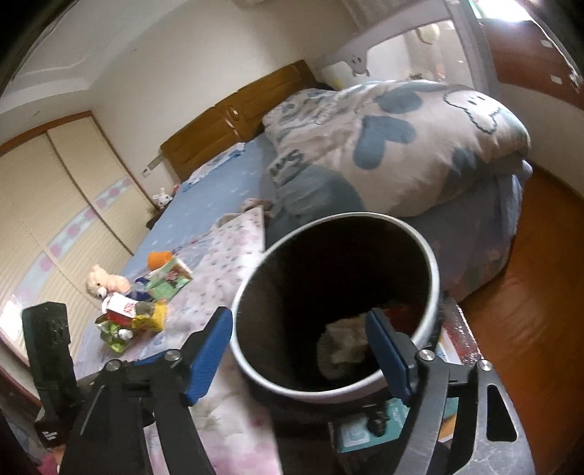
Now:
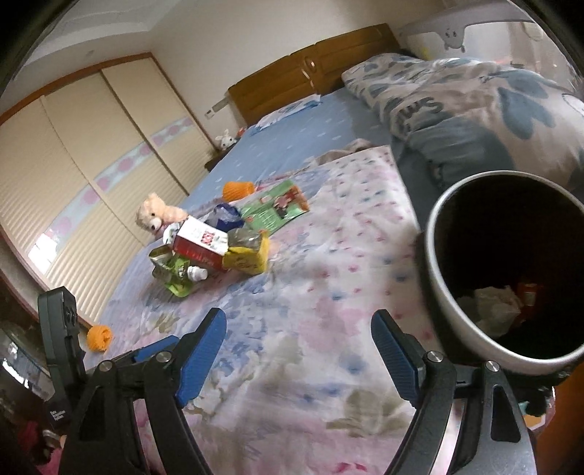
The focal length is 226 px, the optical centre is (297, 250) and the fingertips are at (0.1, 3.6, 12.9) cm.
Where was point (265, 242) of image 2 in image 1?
[160, 309]
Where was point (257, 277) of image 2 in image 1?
[160, 333]
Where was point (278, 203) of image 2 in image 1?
[169, 277]
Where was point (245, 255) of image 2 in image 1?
[145, 320]
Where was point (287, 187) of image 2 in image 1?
[172, 265]
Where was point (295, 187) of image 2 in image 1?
[177, 264]
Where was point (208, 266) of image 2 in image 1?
[132, 328]
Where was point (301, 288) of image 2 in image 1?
[178, 339]
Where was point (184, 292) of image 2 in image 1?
[122, 348]
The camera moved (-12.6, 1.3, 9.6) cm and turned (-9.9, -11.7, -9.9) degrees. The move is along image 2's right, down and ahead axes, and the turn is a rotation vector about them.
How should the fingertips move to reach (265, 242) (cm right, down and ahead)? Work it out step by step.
Match in image 1: (160, 309)
Lens distortion: too large to triangulate
Depth ≈ 25.9 cm
Right of the camera = (x − centre x) × depth / focal length = (265 − 297) × 25.9 / 226 = -3.7 cm
Down from the camera = (y − centre y) × depth / focal length = (242 − 250) × 25.9 / 226 = -0.9 cm
From the fingertips = (right, down, depth) − fingertips = (-3.7, -0.9, 25.9) − (0.1, 3.6, 12.9) = (-3.8, -4.5, 13.0) cm
Would the fingertips close on that exact spot? no
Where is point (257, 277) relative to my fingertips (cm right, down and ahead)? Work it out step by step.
Match in image 1: (160, 333)
Lens distortion: too large to triangulate
Depth ≈ 26.0 cm
Right of the camera = (x − centre x) × depth / focal length = (257 − 297) × 26.0 / 226 = -4.6 cm
Down from the camera = (y − centre y) × depth / focal length = (277 − 250) × 26.0 / 226 = 3.1 cm
From the fingertips = (right, down, depth) − fingertips = (-4.6, 3.1, 26.0) − (0.1, 3.6, 12.9) = (-4.7, -0.5, 13.1) cm
Would the fingertips close on that exact spot? no
